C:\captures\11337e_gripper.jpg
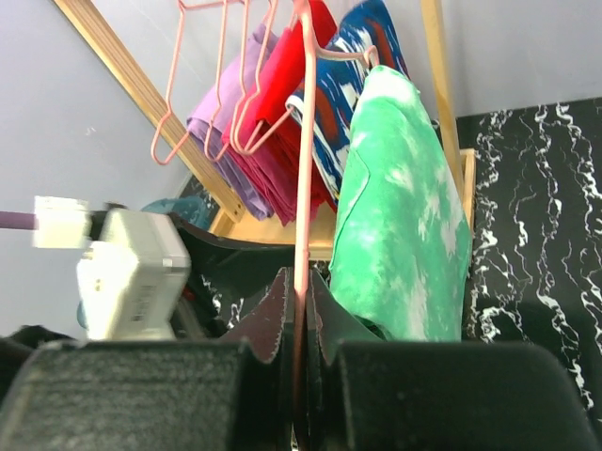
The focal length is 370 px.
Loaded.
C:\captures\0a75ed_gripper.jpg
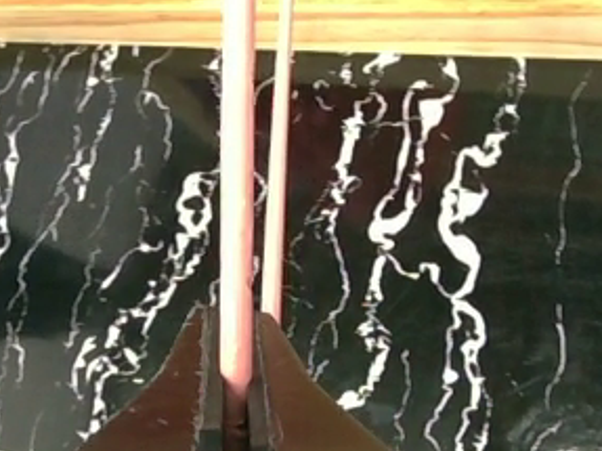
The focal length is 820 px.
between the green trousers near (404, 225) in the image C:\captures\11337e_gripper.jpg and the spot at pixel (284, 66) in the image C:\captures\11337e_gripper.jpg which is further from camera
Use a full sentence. Checking the green trousers near (404, 225) in the image C:\captures\11337e_gripper.jpg against the spot at pixel (284, 66) in the image C:\captures\11337e_gripper.jpg, the farther from the camera turns out to be the spot at pixel (284, 66) in the image C:\captures\11337e_gripper.jpg.
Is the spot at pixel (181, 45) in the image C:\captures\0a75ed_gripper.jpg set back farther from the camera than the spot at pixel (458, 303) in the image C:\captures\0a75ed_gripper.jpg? Yes
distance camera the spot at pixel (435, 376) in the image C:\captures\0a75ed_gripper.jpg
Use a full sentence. The distance between the lens and the spot at pixel (435, 376) in the image C:\captures\0a75ed_gripper.jpg is 17.7 inches.
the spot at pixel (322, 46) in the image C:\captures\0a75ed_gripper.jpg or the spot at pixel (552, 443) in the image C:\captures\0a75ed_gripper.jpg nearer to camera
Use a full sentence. When the spot at pixel (322, 46) in the image C:\captures\0a75ed_gripper.jpg and the spot at pixel (552, 443) in the image C:\captures\0a75ed_gripper.jpg are compared by distance to the camera, the closer is the spot at pixel (552, 443) in the image C:\captures\0a75ed_gripper.jpg.
